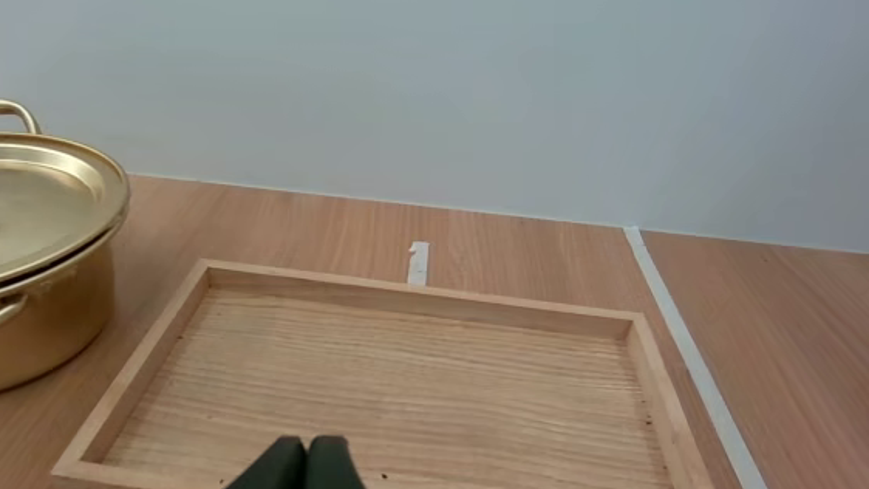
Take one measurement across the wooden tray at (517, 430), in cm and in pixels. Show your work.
Real span ≈ 25.9 cm
Edge pixels: (114, 383), (703, 467)
Apparent span = √((703 − 114)² + (467 − 383)²) = 595 px
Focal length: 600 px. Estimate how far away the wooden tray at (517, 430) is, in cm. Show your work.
Distance from the camera = focal length × real span / apparent span = 600 × 25.9 / 595 = 26.1 cm
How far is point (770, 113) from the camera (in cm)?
41.3
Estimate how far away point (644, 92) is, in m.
0.41
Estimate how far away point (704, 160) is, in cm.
43.6
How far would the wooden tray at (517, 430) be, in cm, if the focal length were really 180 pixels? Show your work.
Distance from the camera = focal length × real span / apparent span = 180 × 25.9 / 595 = 7.8 cm
